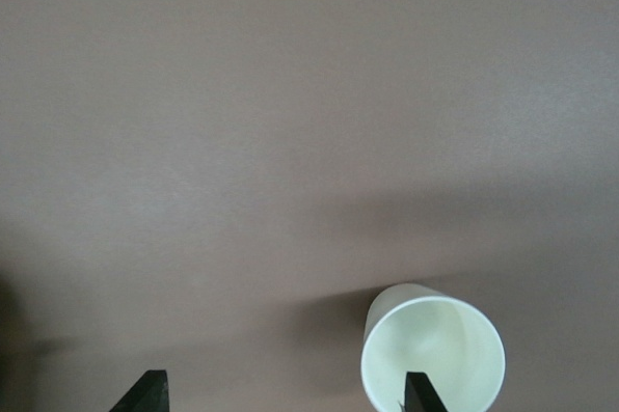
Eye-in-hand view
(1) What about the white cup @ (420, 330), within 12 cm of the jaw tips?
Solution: no
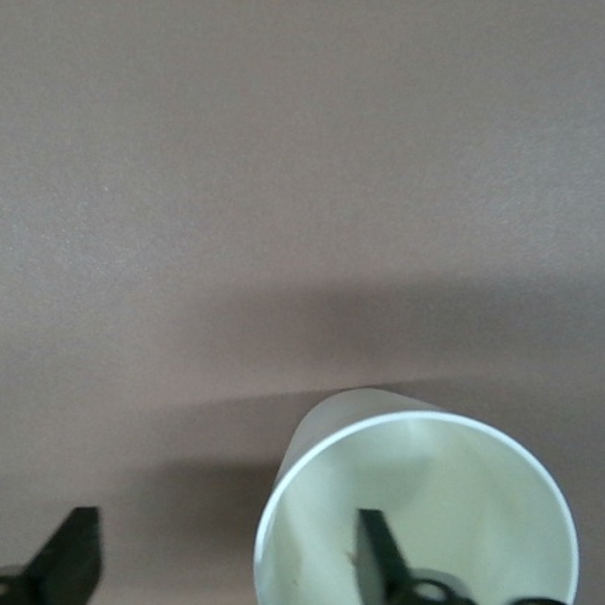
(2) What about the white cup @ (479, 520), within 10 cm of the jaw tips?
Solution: yes
